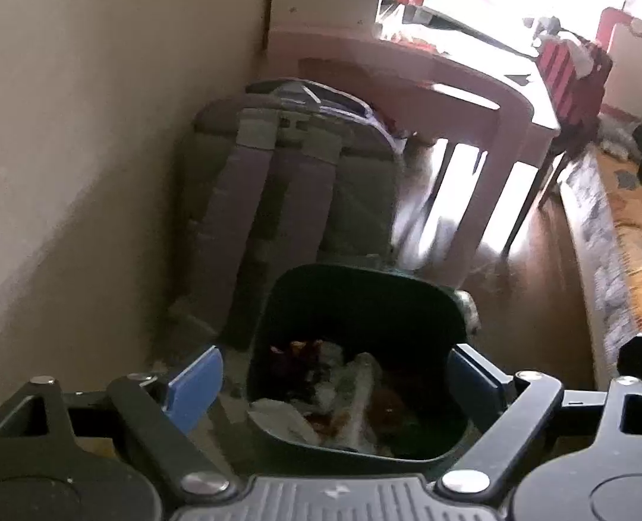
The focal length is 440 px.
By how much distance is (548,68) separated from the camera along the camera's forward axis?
4.901 feet

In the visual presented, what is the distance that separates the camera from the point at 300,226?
0.582m

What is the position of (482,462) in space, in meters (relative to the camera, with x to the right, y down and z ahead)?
(0.026, 0.032, 0.063)

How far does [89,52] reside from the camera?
375 mm

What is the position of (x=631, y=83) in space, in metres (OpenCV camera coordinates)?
(1.307, -0.739, 1.440)

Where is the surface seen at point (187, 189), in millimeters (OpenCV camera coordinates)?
(-185, -98, 596)

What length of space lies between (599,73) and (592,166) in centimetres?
36.6

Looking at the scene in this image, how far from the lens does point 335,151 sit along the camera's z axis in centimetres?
54.3

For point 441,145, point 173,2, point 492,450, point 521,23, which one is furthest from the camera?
point 441,145

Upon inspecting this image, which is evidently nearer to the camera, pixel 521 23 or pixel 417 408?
pixel 417 408

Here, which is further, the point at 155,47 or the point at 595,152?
the point at 595,152

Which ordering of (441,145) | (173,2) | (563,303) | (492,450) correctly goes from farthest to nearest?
(441,145) → (563,303) → (173,2) → (492,450)

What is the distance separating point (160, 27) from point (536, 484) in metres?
0.571

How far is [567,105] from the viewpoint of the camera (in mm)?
1492

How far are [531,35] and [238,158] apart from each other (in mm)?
1140

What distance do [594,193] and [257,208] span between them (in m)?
1.258

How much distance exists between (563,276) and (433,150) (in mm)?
839

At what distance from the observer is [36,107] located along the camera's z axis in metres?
0.335

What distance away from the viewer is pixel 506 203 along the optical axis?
71.44 inches

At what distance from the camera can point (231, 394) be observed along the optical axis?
2.272ft

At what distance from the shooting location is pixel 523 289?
1478 millimetres

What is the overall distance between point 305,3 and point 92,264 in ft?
1.855

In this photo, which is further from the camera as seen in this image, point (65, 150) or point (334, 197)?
point (334, 197)
